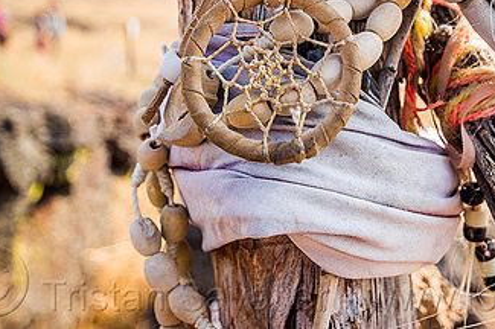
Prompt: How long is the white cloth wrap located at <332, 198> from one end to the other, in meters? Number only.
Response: 0.084

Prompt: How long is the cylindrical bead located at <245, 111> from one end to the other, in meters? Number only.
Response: 0.013

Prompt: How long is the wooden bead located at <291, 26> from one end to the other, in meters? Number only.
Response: 0.012

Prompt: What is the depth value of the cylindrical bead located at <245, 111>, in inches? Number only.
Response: 9.1

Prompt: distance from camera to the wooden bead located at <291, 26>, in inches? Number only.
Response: 9.1

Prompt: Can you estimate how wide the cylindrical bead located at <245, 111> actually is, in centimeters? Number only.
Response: 0.9

